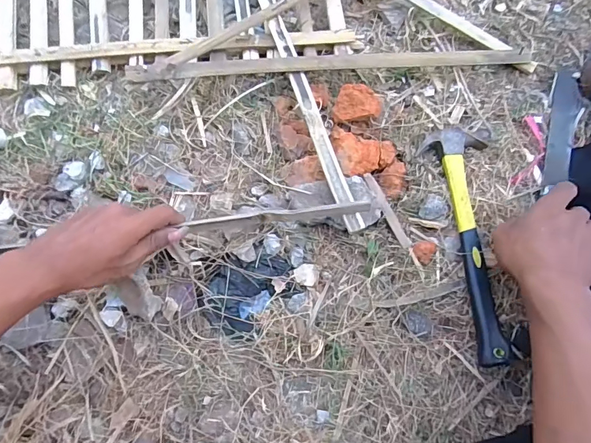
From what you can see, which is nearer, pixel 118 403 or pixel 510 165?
pixel 118 403

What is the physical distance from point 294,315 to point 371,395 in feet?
0.38

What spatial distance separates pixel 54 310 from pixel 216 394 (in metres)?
0.20

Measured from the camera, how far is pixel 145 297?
1.389ft

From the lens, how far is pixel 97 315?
429 mm

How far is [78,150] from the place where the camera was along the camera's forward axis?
46.7 cm

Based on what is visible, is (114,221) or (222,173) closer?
(114,221)

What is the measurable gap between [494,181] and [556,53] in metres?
0.22

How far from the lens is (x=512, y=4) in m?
0.55

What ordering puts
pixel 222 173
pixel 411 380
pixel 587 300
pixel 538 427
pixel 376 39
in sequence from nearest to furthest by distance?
pixel 538 427, pixel 587 300, pixel 411 380, pixel 222 173, pixel 376 39

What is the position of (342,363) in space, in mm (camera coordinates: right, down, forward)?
(49, 148, 415)

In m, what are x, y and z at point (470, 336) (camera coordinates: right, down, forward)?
(0.186, 0.123, 0.423)

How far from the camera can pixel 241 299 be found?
0.42 meters

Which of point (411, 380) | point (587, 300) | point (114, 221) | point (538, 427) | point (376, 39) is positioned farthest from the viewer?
point (376, 39)

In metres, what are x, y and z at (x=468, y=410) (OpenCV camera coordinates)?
(0.180, 0.196, 0.412)

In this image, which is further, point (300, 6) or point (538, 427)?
point (300, 6)

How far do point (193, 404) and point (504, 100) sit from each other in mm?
520

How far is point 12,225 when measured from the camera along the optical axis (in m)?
0.45

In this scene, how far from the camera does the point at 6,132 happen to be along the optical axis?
0.47m

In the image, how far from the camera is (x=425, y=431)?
407 millimetres

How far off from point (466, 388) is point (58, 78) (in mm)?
586

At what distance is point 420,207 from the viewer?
18.07 inches

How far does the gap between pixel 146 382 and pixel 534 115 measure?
0.56 meters
